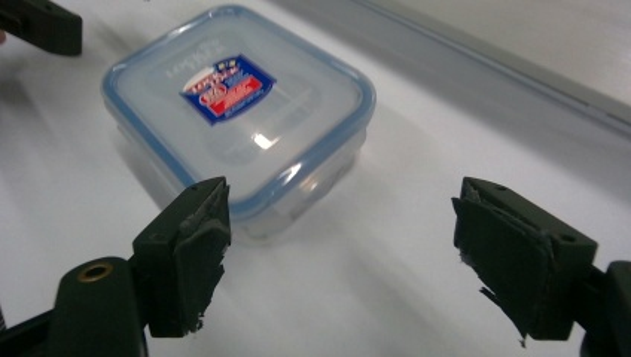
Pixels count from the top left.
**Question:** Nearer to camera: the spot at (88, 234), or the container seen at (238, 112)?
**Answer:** the container seen at (238, 112)

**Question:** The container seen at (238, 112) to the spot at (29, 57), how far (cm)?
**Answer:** The distance is about 24.3 cm.

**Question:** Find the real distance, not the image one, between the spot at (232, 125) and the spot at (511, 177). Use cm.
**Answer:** About 14.5 cm, straight-line.

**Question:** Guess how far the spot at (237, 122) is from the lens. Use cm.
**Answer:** The depth is 13.8 cm.

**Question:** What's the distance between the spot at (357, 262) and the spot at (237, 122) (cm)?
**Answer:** It's about 8.6 cm.

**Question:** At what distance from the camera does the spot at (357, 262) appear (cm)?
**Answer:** Somewhere near 15.6 cm.

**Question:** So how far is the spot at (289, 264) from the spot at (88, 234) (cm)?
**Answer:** Around 11.4 cm.

